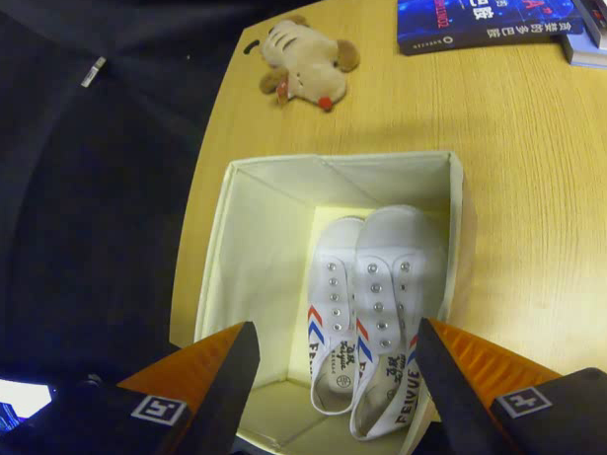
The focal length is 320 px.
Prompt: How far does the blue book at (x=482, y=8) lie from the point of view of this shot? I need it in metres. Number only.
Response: 0.286

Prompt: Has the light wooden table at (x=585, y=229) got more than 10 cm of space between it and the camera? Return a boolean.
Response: True

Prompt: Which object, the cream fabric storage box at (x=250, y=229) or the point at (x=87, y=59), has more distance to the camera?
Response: point at (x=87, y=59)

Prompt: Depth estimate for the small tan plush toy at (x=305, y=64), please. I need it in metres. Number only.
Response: 0.420

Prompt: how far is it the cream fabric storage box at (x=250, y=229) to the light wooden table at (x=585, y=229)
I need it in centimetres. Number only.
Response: 34.3

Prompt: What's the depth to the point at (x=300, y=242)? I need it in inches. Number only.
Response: 15.0

